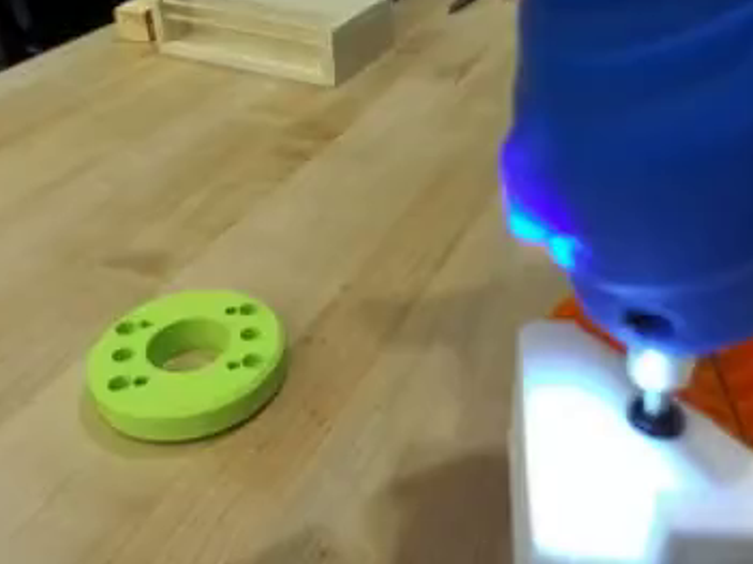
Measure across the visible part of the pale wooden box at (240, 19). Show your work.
Actual size: about 21.3 cm
Opposite edges: (155, 5), (390, 44)
Size in pixels = sqrt((390 - 155)^2 + (44 - 5)^2) = 238 px
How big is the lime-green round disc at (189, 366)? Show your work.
Actual size: about 8.7 cm
Opposite edges: (89, 366), (284, 366)
Size in pixels = 284 - 89 = 195 px
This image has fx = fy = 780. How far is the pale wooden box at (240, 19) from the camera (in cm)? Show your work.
Distance from the camera = focal length * actual size / size in pixels = 780 * 21.3 / 238 = 69.8 cm
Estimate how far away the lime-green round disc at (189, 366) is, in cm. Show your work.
Distance from the camera = focal length * actual size / size in pixels = 780 * 8.7 / 195 = 34.8 cm
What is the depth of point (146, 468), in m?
0.335
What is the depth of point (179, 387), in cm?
34.7
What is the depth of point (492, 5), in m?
0.858
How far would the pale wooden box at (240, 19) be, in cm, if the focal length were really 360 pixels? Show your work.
Distance from the camera = focal length * actual size / size in pixels = 360 * 21.3 / 238 = 32.2 cm
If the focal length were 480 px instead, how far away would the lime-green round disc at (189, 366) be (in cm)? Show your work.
Distance from the camera = focal length * actual size / size in pixels = 480 * 8.7 / 195 = 21.4 cm
